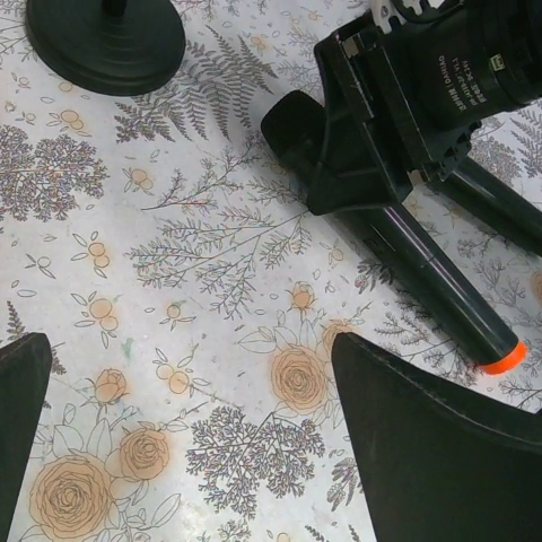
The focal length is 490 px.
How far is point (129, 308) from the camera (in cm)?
28.2
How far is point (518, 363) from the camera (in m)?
0.33
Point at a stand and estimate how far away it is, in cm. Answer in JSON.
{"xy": [110, 42], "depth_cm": 32.9}
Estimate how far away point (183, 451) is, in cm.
26.2
